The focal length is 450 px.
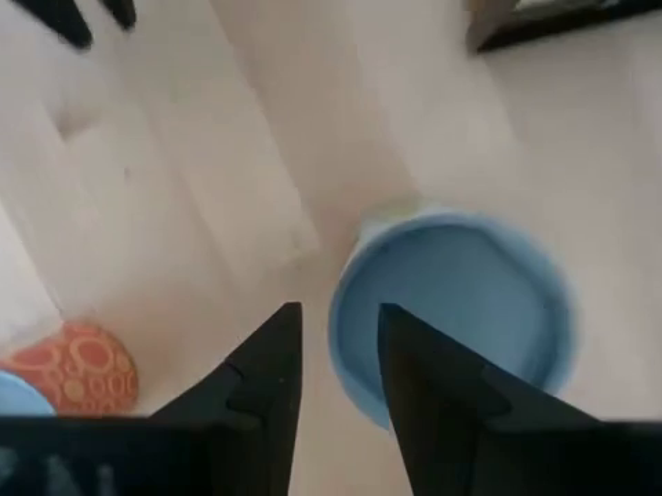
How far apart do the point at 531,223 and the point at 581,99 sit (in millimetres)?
52

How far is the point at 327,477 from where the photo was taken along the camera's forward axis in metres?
0.223

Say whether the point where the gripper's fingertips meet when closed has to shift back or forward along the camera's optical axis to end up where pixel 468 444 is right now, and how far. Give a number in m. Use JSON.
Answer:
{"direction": "back", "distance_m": 0.047}

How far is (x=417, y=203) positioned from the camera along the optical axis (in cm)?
19.7

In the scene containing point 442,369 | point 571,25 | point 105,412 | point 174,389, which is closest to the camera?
point 442,369

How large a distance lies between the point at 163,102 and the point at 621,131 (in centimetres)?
19.4

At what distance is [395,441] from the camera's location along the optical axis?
0.217 m

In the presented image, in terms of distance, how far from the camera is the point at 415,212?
197mm

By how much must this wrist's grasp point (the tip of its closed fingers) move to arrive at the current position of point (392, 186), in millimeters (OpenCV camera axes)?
(23, -45, 88)

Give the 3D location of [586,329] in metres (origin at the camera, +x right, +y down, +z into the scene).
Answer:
(0.110, 0.035, 0.201)

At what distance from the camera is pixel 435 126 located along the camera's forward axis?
7.54 inches

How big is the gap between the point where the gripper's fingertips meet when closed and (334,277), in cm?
9.7

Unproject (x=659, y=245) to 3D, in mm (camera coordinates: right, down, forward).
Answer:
(135, -1, 193)

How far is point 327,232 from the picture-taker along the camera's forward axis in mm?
203

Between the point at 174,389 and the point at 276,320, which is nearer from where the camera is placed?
the point at 276,320

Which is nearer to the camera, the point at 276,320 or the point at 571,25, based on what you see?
the point at 276,320

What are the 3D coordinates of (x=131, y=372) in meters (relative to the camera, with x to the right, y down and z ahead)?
(-0.101, 0.063, 0.219)

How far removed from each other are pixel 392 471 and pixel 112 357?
147mm

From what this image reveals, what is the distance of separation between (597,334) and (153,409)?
21.3 cm

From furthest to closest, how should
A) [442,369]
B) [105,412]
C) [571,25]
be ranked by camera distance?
1. [105,412]
2. [571,25]
3. [442,369]

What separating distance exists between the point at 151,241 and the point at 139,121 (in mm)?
56

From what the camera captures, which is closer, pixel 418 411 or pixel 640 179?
pixel 418 411

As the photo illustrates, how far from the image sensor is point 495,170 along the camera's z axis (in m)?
0.193

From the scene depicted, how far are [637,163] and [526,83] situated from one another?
5.5 cm

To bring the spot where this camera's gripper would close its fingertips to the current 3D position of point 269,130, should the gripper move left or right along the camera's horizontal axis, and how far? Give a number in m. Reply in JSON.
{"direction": "left", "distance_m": 0.030}

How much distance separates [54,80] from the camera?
0.201 metres

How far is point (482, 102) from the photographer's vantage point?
189 mm
